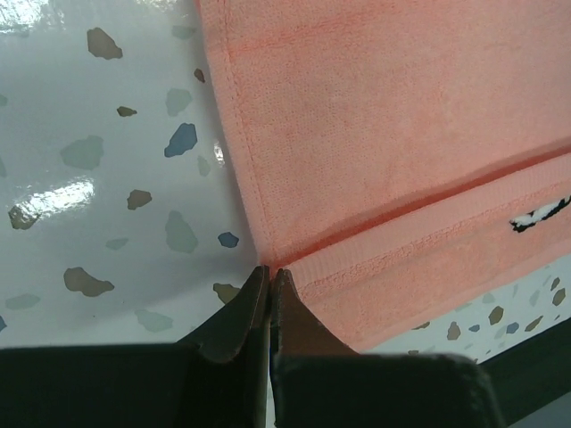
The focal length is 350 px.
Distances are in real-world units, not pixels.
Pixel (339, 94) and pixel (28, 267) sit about 0.14 metres from each other.
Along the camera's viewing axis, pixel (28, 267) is 0.13 metres out.
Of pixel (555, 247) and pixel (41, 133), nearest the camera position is pixel (41, 133).
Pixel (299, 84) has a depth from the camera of 0.14 metres.
